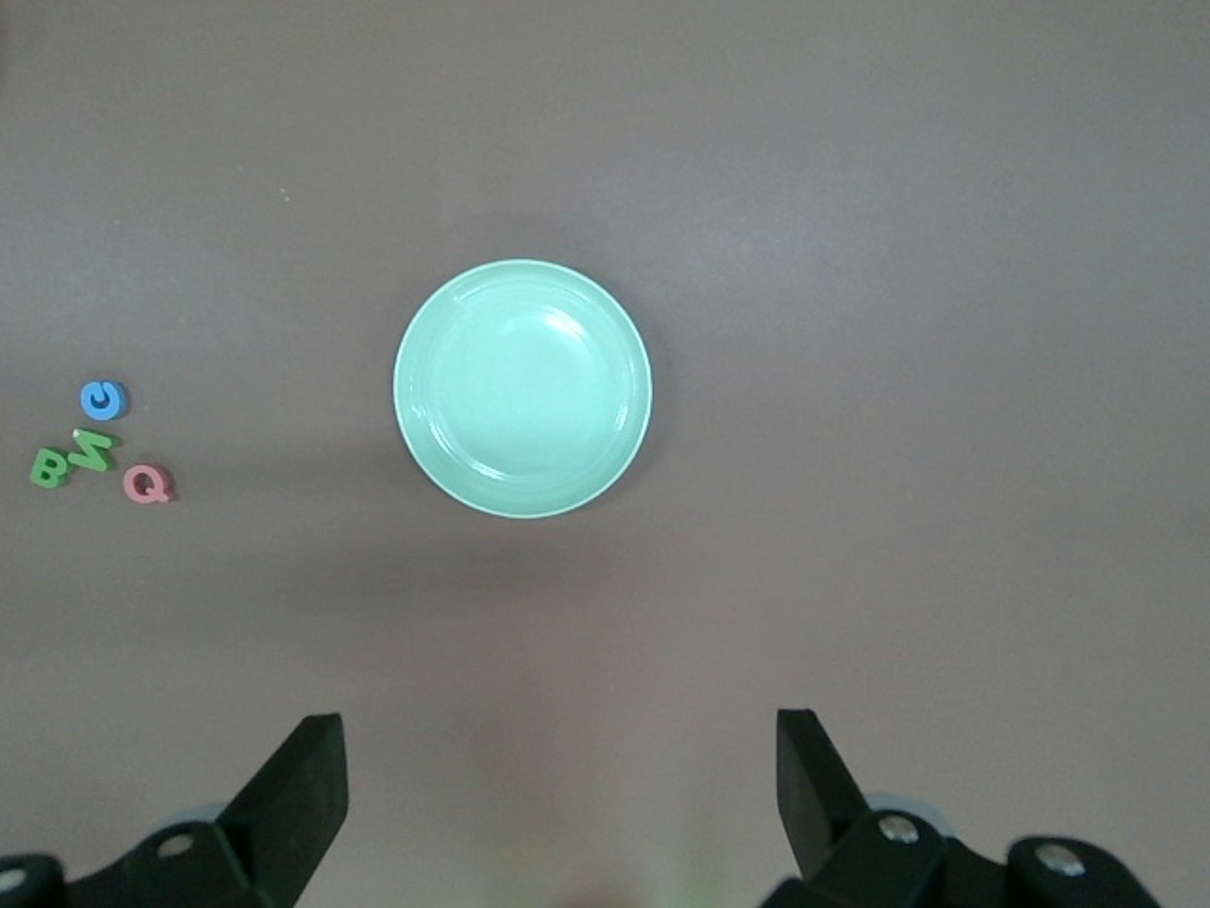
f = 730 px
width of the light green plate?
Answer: 7.7 inches
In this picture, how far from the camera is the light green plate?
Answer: It's 22.7 inches away.
